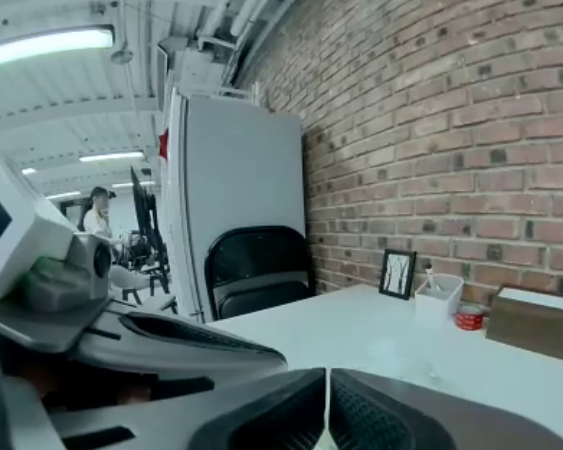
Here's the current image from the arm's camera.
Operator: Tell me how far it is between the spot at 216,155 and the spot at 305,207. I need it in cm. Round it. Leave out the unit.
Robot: 50
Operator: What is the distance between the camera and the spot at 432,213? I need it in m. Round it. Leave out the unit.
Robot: 0.52
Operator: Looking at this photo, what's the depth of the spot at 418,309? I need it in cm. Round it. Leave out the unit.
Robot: 43
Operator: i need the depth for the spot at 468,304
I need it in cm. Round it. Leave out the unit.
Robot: 40
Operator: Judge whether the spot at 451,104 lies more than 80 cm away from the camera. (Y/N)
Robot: N
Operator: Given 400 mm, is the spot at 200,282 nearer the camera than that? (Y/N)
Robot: N
